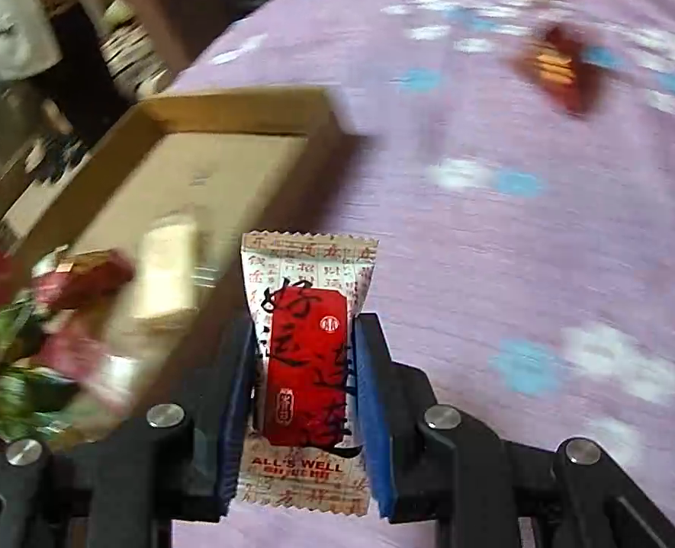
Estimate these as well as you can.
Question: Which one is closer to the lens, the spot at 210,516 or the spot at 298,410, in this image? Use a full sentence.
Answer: Of the spot at 298,410 and the spot at 210,516, the one nearer the lens is the spot at 210,516.

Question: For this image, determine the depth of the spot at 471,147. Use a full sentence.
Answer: The z-distance from the camera to the spot at 471,147 is 23.5 cm.

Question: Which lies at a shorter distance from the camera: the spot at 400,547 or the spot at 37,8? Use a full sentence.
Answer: The spot at 400,547 and the spot at 37,8 differ in depth, and the closer of them is the spot at 400,547.

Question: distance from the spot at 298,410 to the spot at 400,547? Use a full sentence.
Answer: Measured point to point, the spot at 298,410 and the spot at 400,547 are 7.9 cm apart.

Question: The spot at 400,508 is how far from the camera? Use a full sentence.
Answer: Measured from the camera, the spot at 400,508 is 7.1 cm away.

